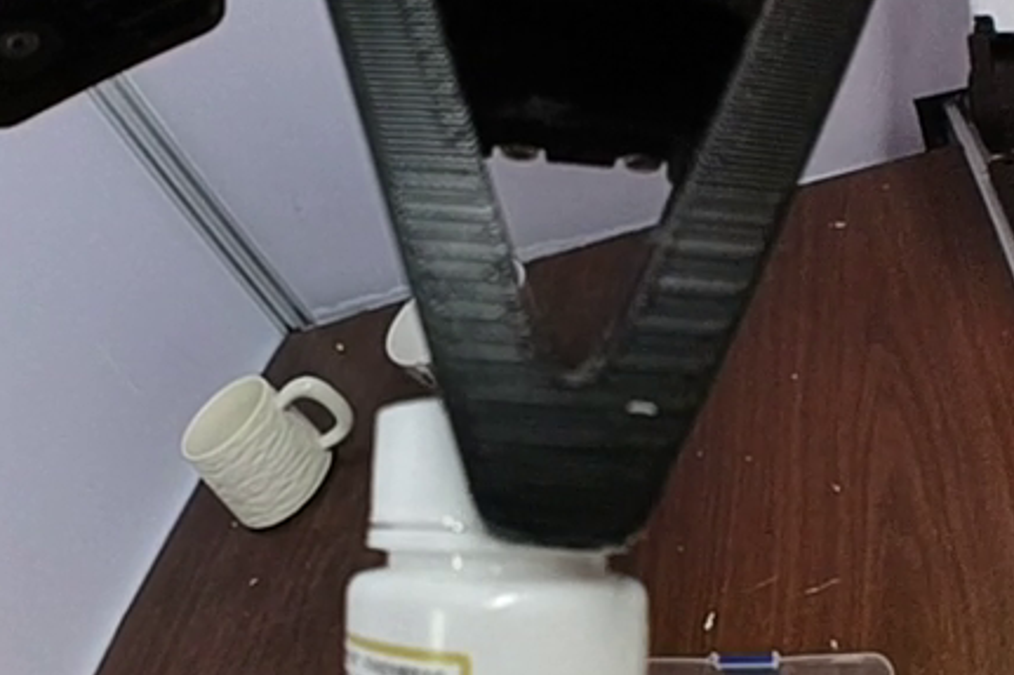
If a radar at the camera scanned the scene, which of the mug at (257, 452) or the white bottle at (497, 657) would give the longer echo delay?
the mug

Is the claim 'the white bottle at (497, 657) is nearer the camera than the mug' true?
yes

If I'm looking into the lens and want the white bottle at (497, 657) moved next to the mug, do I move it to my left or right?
right

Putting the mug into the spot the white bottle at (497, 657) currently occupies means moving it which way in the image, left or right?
right

